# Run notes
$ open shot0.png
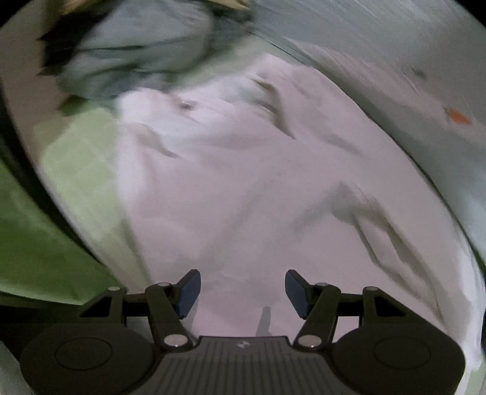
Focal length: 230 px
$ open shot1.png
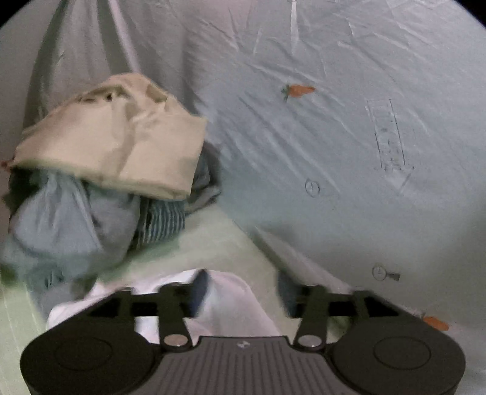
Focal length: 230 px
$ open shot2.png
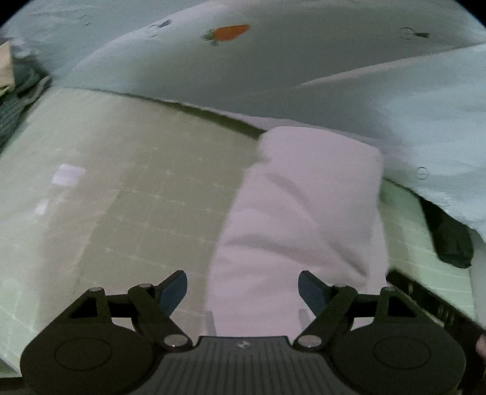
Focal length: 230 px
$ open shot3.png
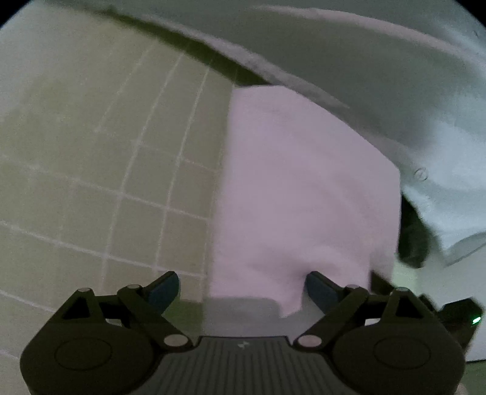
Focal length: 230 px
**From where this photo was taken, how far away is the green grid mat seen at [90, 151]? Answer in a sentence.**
The depth of the green grid mat seen at [90, 151] is 11.4 cm.

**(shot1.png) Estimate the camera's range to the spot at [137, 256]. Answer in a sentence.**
The distance between the lens and the spot at [137, 256] is 35.4 cm.

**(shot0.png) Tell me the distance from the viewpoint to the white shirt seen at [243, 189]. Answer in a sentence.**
By my estimate, the white shirt seen at [243, 189] is 23.4 cm from the camera.

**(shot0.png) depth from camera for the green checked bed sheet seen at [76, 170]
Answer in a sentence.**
The green checked bed sheet seen at [76, 170] has a depth from the camera of 20.1 cm.

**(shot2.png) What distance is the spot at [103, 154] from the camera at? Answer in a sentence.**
The spot at [103, 154] has a depth from the camera of 26.9 cm.

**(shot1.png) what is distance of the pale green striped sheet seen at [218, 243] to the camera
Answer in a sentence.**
From where the picture was taken, the pale green striped sheet seen at [218, 243] is about 45.3 cm away.

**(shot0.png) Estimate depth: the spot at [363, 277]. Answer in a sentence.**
The depth of the spot at [363, 277] is 25.3 cm.

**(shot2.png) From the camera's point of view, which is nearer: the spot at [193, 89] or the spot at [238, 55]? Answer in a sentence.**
Of the two, the spot at [193, 89] and the spot at [238, 55], the one nearest the camera is the spot at [238, 55].

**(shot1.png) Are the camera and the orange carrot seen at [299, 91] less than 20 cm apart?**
no

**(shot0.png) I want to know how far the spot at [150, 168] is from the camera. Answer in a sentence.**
The image puts the spot at [150, 168] at a depth of 22.8 cm.

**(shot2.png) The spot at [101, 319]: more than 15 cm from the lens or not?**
no

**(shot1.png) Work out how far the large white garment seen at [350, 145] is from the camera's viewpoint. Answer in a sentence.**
Relative to the camera, the large white garment seen at [350, 145] sits at a depth of 31.3 cm.

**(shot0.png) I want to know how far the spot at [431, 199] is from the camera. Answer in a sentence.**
The image puts the spot at [431, 199] at a depth of 38.3 cm.

